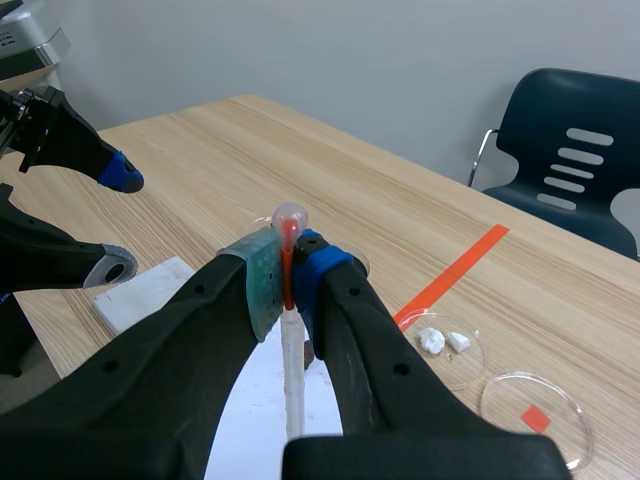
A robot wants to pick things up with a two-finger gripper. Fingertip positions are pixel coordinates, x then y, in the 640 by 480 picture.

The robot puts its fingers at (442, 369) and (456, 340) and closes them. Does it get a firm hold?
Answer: No

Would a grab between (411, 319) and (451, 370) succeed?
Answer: Yes

